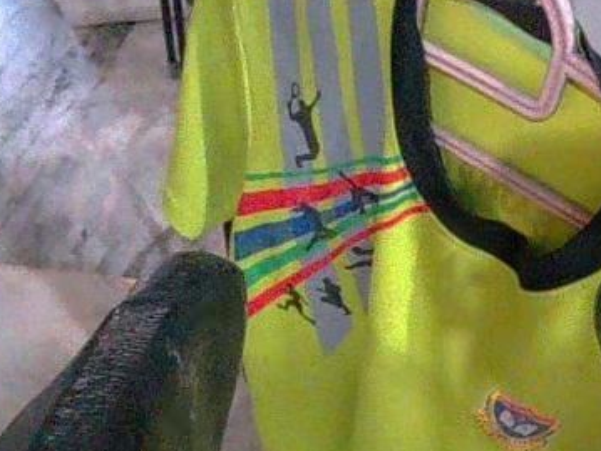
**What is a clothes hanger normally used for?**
It is used to hang up clothes such as shirts so they keep their shape and stay tidy.

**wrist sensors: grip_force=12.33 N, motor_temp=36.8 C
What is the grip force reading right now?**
The grip force reading is 12.33 N.

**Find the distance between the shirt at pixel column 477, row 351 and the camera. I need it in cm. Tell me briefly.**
It's about 36.8 cm away.

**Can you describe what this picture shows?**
A bright yellow-green shirt with grey and coloured stripes and dark figures of people in motion hangs on a pink hanger, with a dark gripper finger at the lower left and a greyish floor behind.

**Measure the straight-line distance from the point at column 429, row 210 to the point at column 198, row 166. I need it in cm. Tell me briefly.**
Roughly 16.3 cm.

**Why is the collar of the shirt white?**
The collar isn't white; it is black.

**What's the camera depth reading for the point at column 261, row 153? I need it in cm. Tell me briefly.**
Somewhere near 41.0 cm.

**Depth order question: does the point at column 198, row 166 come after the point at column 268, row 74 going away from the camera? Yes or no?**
yes

